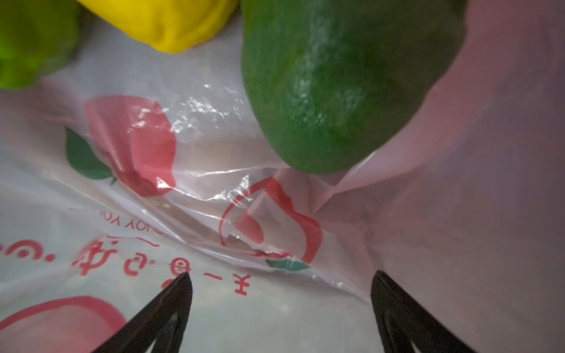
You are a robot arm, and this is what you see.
Give the along-axis distance from the fingertip plane to the yellow fruit at (173, 25). Measure in cm. -> It's 1.9 cm.
need to line up on the yellow fruit at (173, 25), how much each way
Measure in cm. -> You'd go 3.4 cm left and 9.9 cm up.
